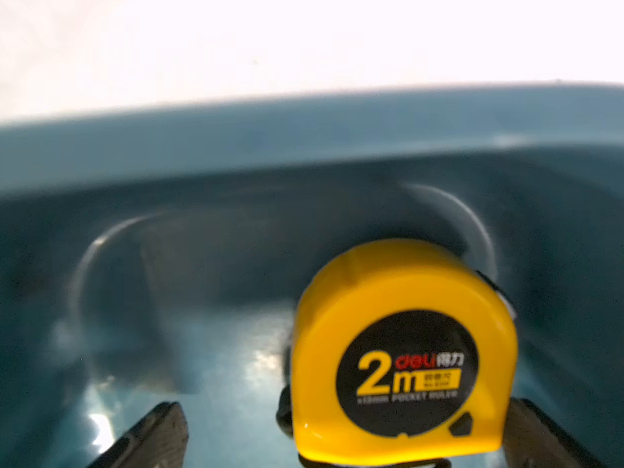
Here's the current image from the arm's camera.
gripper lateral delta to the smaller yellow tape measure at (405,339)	1.8 centimeters right.
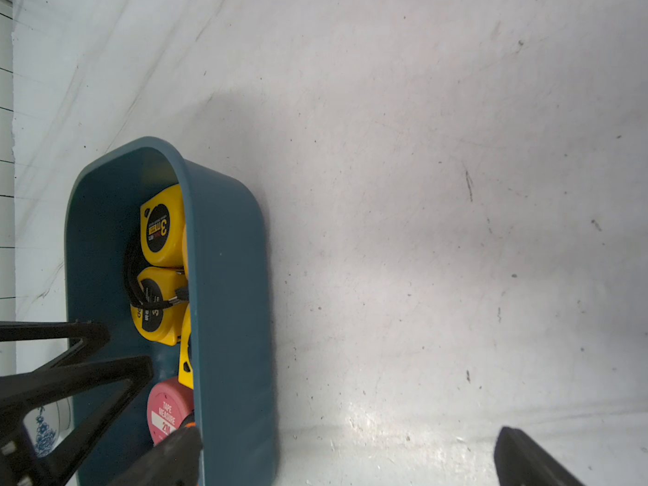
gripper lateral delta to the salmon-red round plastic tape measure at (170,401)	13.8 centimeters left.
